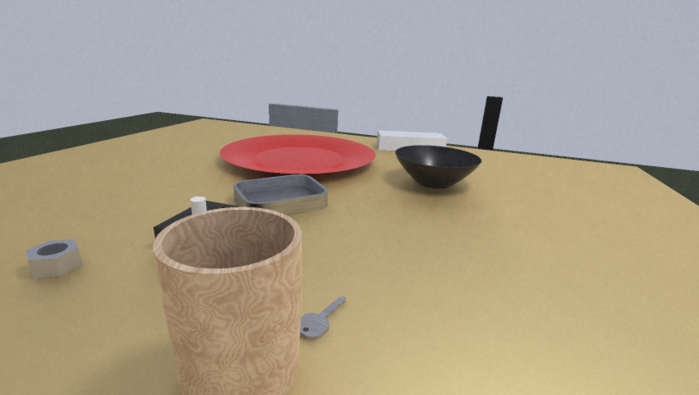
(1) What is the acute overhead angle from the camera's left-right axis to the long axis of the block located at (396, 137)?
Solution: About 1°
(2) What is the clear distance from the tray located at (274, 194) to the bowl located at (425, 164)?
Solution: About 125 mm
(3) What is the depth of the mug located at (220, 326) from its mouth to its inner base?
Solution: About 83 mm
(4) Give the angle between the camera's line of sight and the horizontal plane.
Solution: About 21°
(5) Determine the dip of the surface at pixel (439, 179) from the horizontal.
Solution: About 47°
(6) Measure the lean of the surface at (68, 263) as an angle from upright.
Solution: About 0°
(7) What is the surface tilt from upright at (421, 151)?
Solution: About 32°
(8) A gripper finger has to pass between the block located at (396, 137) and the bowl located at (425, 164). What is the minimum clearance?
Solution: About 125 mm
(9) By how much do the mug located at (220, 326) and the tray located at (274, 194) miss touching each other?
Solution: About 137 mm
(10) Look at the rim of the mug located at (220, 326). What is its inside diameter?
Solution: About 63 mm
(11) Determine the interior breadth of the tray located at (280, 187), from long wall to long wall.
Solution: About 75 mm
